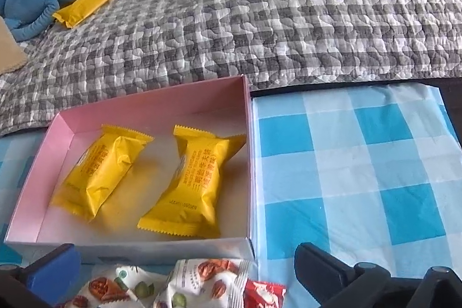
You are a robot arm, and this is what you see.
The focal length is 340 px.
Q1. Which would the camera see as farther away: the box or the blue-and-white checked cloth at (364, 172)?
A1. the box

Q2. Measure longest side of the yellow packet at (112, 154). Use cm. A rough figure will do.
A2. 11 cm

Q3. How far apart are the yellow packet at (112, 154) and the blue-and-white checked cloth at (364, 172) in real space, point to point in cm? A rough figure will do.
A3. 26 cm

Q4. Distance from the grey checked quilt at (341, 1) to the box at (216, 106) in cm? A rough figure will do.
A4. 22 cm

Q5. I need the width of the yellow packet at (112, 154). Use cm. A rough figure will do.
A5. 5 cm

